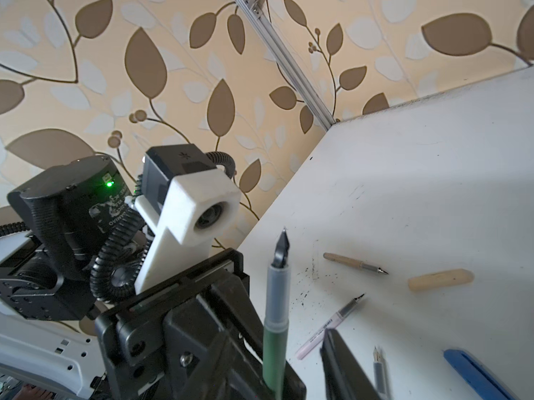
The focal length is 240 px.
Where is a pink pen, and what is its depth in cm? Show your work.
Position in the image: (310, 344)
Edge pixels: (297, 357), (362, 294)
Size in pixels = √((362 - 297)² + (357 - 294)²) = 91 px
Real size ≈ 12.0 cm
Distance from the camera = focal length × real size / size in pixels = 240 × 12.0 / 91 = 31.6 cm
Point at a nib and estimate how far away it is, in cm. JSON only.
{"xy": [279, 256], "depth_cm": 9.8}
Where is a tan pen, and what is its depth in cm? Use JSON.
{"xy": [357, 264], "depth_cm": 35.2}
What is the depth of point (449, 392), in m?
0.206
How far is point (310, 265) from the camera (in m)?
0.432
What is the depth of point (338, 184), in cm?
54.2
